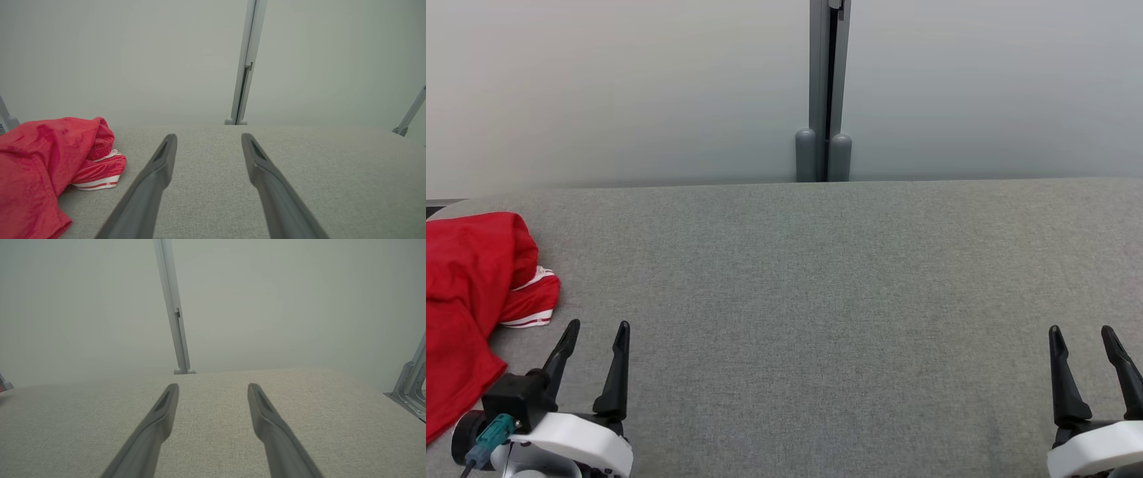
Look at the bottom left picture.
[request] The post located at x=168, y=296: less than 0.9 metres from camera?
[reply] Yes
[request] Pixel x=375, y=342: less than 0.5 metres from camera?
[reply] No
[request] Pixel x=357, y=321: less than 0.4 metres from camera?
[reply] No
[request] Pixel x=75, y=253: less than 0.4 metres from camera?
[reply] No
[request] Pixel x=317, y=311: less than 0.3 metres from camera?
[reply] No
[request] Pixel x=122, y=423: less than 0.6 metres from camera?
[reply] Yes
